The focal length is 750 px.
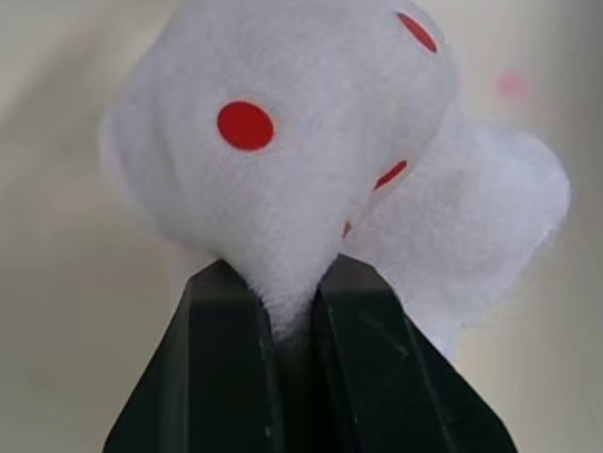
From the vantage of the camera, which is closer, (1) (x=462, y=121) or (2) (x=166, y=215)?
(2) (x=166, y=215)

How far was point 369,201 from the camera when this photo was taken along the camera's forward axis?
3.99 inches

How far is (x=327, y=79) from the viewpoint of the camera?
92 mm

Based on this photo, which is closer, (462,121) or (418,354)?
(418,354)

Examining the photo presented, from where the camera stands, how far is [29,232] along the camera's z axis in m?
0.147

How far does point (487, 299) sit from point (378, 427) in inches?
2.13

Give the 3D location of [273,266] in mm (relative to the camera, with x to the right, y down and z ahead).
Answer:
(-3, 4, 80)

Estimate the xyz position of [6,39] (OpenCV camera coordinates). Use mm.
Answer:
(-70, -45, 170)

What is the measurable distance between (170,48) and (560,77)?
0.121m

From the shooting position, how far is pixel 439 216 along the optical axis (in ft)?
0.352

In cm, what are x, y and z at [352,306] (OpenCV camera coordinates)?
(0.5, 0.8, 7.5)

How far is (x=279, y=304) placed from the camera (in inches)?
3.12

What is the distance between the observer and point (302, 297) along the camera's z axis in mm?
80

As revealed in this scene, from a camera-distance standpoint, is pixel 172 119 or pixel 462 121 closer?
pixel 172 119

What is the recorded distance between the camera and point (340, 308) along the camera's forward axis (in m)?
0.075

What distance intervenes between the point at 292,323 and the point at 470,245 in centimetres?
3.9

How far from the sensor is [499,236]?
0.361ft

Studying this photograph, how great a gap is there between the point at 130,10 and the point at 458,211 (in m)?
0.108

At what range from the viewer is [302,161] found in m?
0.086

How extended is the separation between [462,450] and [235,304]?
0.025 meters

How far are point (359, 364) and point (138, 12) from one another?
135 millimetres
